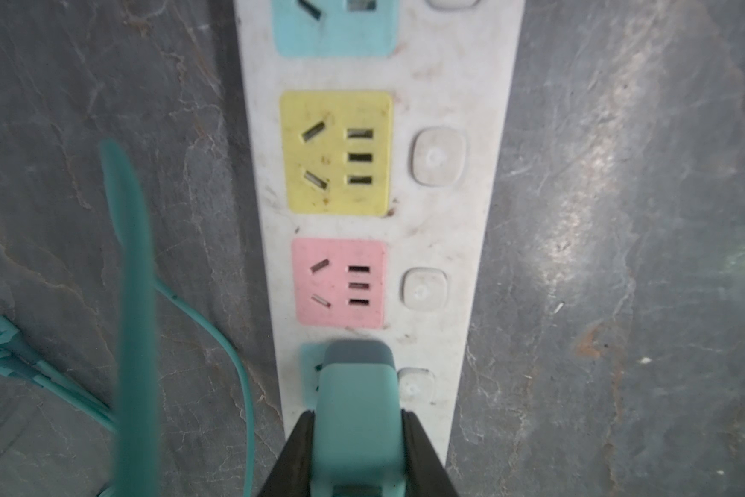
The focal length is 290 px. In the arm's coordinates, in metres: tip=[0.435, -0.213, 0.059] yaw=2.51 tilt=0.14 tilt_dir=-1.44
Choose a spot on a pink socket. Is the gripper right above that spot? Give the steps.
Pink socket: at (338, 284)
Spot straight below the gripper: (370, 324)
Offset right in the picture ≈ -0.010 m
Offset up in the picture ≈ 0.036 m
Picture right, in the arm's axes = (cos(yaw), sin(yaw)) = (cos(2.51), sin(2.51)) = (-0.807, 0.590)
Picture up, in the arm's axes = (-sin(yaw), cos(yaw)) = (-0.590, -0.807)
Move = offset right × picture right + offset up × picture up = -0.010 × (-0.807, 0.590) + 0.036 × (-0.590, -0.807) = (-0.013, -0.035) m
Target = tip + move = (0.435, -0.213) + (-0.013, -0.035) = (0.422, -0.248) m
Distance to move = √((-0.013)² + (-0.035)²) = 0.037 m
Lined up (within 0.02 m)? 0.037 ≥ 0.02, so no
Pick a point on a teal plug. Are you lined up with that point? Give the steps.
Teal plug: at (358, 390)
Spot straight below the gripper: (370, 324)
Offset right in the picture ≈ 0.000 m
Offset up in the picture ≈ 0.014 m (measured parallel to the ground, though from here the point appears below the landing spot)
Picture right, in the arm's axes = (cos(yaw), sin(yaw)) = (cos(2.51), sin(2.51)) = (-0.807, 0.590)
Picture up, in the arm's axes = (-sin(yaw), cos(yaw)) = (-0.590, -0.807)
Move = offset right × picture right + offset up × picture up = 0.000 × (-0.807, 0.590) + 0.014 × (-0.590, -0.807) = (-0.008, -0.011) m
Target = tip + move = (0.435, -0.213) + (-0.008, -0.011) = (0.427, -0.224) m
Distance to move = √((-0.008)² + (-0.011)²) = 0.014 m
Lined up (within 0.02 m)? 0.014 < 0.02, so yes
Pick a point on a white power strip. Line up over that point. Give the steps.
White power strip: at (439, 221)
Spot straight below the gripper: (370, 324)
Offset right in the picture ≈ 0.024 m
Offset up in the picture ≈ 0.059 m
Picture right, in the arm's axes = (cos(yaw), sin(yaw)) = (cos(2.51), sin(2.51)) = (-0.807, 0.590)
Picture up, in the arm's axes = (-sin(yaw), cos(yaw)) = (-0.590, -0.807)
Move = offset right × picture right + offset up × picture up = 0.024 × (-0.807, 0.590) + 0.059 × (-0.590, -0.807) = (-0.054, -0.033) m
Target = tip + move = (0.435, -0.213) + (-0.054, -0.033) = (0.381, -0.246) m
Distance to move = √((-0.054)² + (-0.033)²) = 0.063 m
Lined up before moving (within 0.02 m)? 0.063 ≥ 0.02, so no
